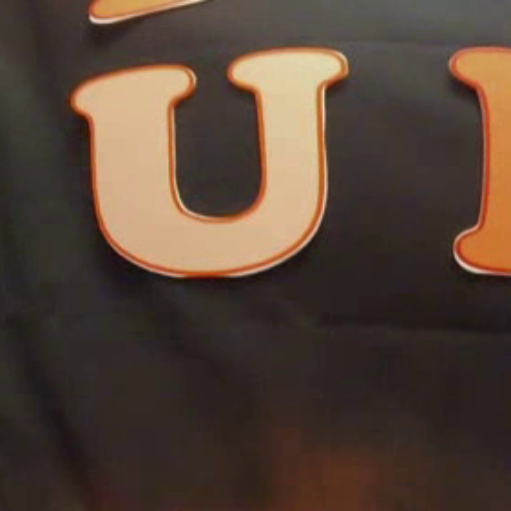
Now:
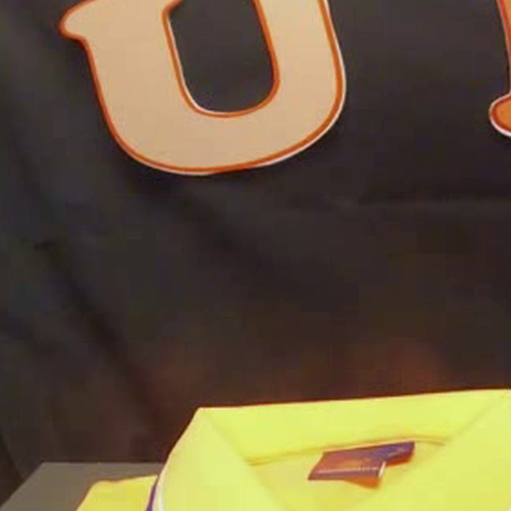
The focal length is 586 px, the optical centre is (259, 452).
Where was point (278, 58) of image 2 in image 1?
[267, 169]
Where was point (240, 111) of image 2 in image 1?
[222, 217]
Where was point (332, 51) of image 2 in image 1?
[319, 168]
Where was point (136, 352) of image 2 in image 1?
[86, 439]
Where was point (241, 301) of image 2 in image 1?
[192, 402]
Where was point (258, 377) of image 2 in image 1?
[200, 476]
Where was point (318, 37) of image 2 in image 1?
[309, 151]
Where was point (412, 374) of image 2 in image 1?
[349, 486]
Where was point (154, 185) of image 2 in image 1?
[129, 279]
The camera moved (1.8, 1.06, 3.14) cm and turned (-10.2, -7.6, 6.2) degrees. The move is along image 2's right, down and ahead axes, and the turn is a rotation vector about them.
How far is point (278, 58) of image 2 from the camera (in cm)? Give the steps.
Same point in image 1: (267, 169)
Lens distortion: too large to triangulate
Estimated depth: about 47.5 cm
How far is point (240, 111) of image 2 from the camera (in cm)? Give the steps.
Same point in image 1: (222, 217)
Lens distortion: too large to triangulate
Estimated depth: about 52.3 cm
